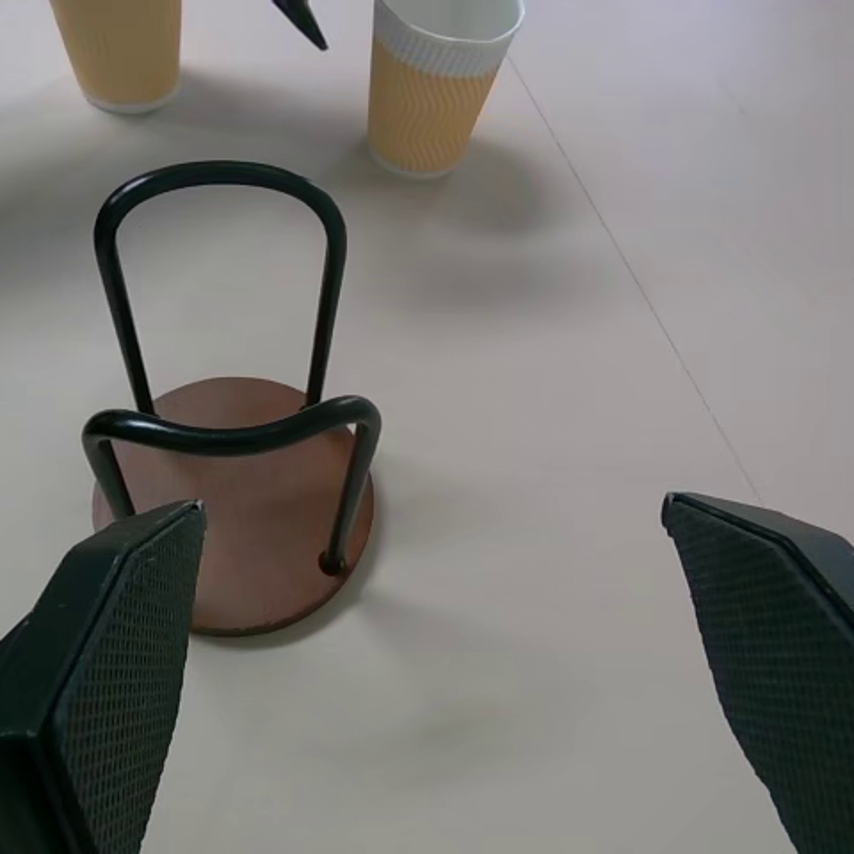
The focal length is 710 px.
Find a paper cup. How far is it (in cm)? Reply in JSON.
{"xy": [121, 43], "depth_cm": 34.1}
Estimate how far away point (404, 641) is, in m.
0.252
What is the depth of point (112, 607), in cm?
7.0
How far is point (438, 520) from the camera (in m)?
0.278
